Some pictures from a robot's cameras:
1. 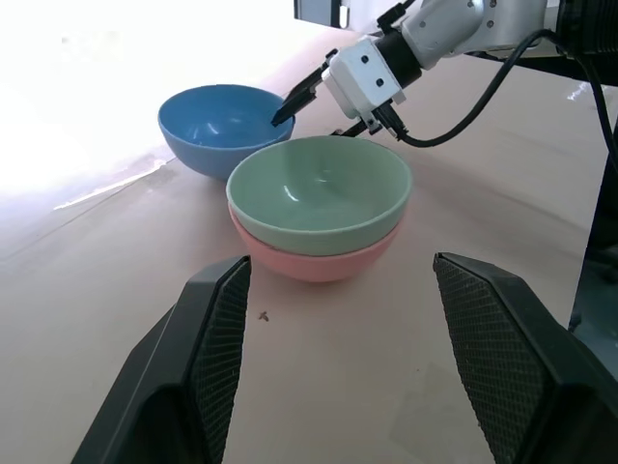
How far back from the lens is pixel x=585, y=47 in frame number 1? Around 26.4 cm
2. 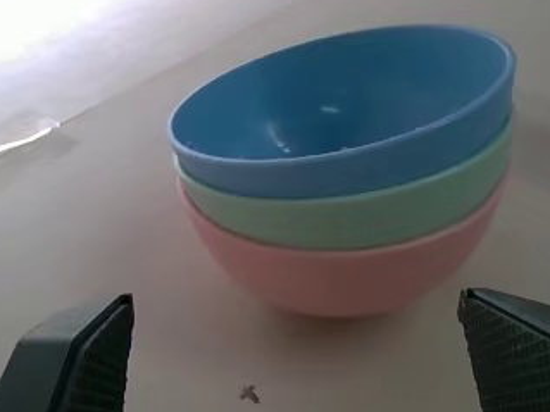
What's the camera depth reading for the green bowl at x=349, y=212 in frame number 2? Around 21.7 cm
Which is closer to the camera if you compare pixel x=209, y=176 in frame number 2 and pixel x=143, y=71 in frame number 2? Pixel x=209, y=176 in frame number 2
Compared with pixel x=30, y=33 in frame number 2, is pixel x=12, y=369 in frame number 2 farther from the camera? No
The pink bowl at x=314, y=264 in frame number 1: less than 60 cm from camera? Yes
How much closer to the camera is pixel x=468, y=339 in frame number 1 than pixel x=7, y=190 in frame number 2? 25.9 cm
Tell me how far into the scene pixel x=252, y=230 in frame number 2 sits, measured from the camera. Around 23.2 cm
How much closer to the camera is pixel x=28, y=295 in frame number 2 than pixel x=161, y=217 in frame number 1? 5.9 cm
